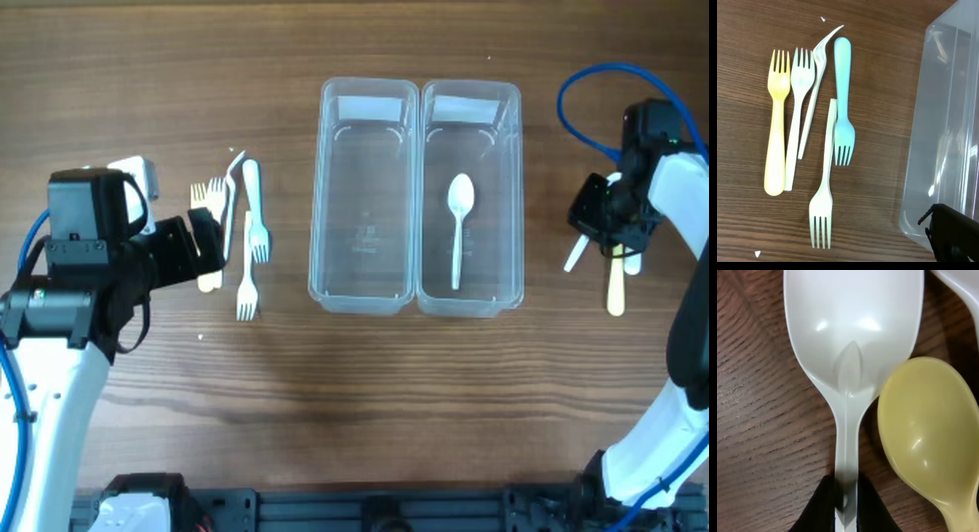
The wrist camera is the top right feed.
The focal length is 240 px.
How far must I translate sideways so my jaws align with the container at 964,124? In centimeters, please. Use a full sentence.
Measured left/right from the fingertips, the container at 964,124 sits 14.0 centimeters right.

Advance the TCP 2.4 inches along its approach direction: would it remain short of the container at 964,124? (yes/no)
yes

